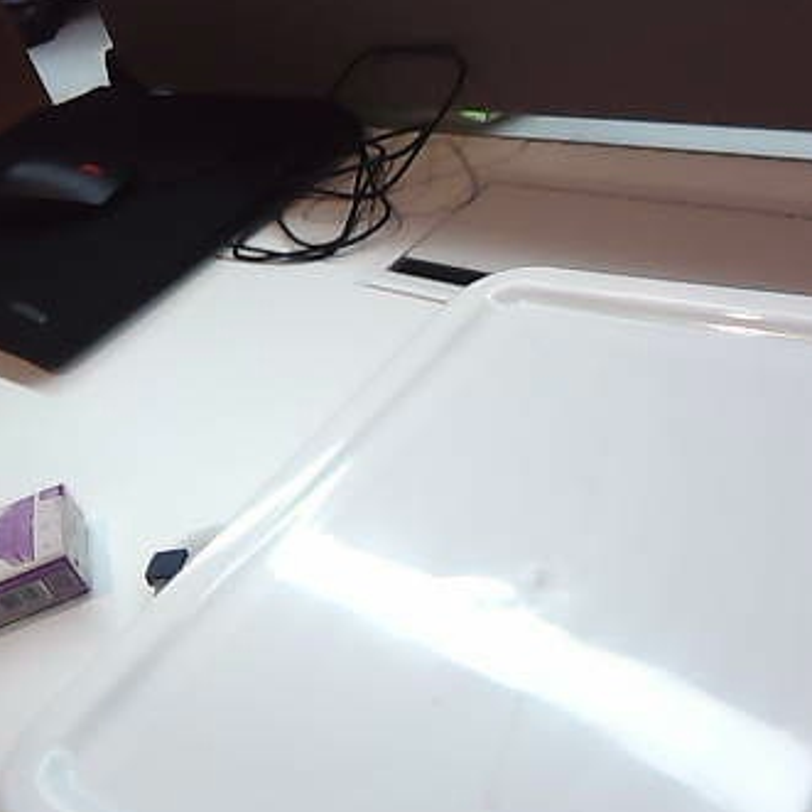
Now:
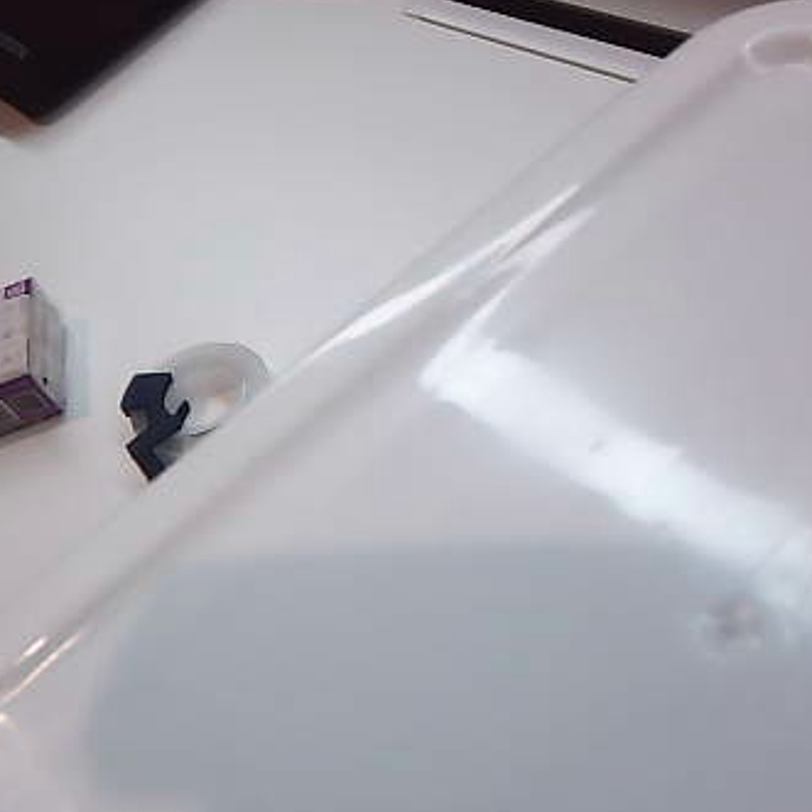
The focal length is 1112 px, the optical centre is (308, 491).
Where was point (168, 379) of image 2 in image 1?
[184, 553]
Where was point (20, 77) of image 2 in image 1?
[39, 337]
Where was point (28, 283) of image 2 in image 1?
[60, 487]
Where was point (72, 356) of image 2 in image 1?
[94, 548]
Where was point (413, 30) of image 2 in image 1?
[361, 294]
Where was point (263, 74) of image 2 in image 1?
[243, 330]
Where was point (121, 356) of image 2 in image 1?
[137, 545]
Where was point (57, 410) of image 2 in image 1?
[85, 589]
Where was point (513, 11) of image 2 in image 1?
[440, 277]
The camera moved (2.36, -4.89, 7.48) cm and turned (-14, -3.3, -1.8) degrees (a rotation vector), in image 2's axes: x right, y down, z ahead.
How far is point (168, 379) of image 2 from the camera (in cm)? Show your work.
In image 1: (184, 553)
Lens distortion: small
Corrected for the turn = (184, 553) rotated by (14, 3.3, 1.8) degrees = (250, 276)
Parallax in y = 276 - 379 = -103 px
Pixels from centre = 276 - 491 = -215 px
Depth = (focal length * move down - pixels from centre * move ahead) / parallax = (1112 * (-4.89) - (-215) * 7.48) / (-103) = (-5437.68 - (-1608.2)) / (-103) = -3829.48 / (-103) = 37.2 cm
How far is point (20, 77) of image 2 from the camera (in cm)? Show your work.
In image 1: (39, 337)
Lens distortion: small
Corrected for the turn = (39, 337) rotated by (14, 3.3, 1.8) degrees = (100, 40)
Parallax in x = 100 - 20 = 80 px
Pixels from centre = 100 - 308 = -208 px
Depth = (focal length * move right - pixels from centre * move ahead) / parallax = (1112 * 2.36 - (-208) * 7.48) / 80 = (2624.32 - (-1555.84)) / 80 = 4180.16 / 80 = 52.3 cm
